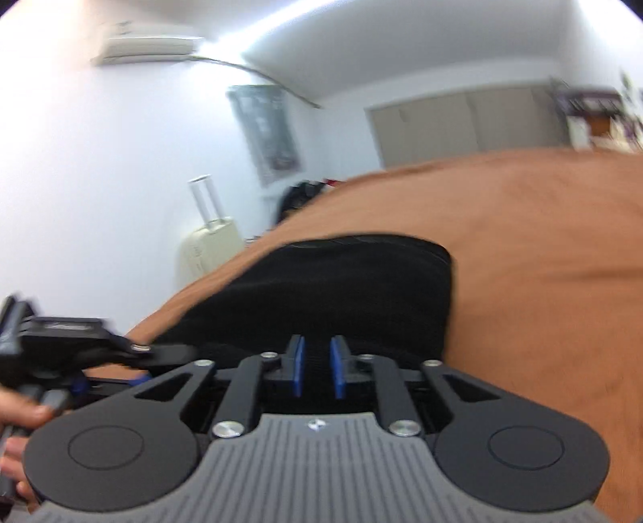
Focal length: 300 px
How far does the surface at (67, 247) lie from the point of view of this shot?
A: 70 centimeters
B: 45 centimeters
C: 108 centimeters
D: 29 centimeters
C
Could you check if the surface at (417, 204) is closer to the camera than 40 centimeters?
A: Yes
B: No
B
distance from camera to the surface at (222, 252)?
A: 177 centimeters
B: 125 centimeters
A
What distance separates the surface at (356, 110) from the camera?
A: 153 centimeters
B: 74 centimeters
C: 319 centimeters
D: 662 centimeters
C
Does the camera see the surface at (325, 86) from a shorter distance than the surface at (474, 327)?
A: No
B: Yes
A
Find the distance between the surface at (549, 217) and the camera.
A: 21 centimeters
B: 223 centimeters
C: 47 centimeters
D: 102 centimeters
C
